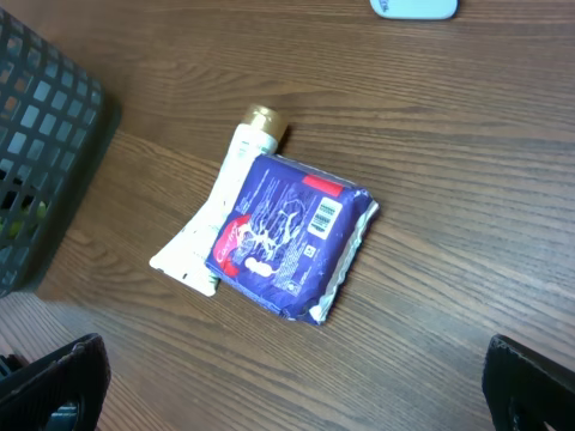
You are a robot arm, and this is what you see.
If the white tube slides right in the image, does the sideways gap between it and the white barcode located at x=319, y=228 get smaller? Yes
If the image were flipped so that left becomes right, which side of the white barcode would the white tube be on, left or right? Right
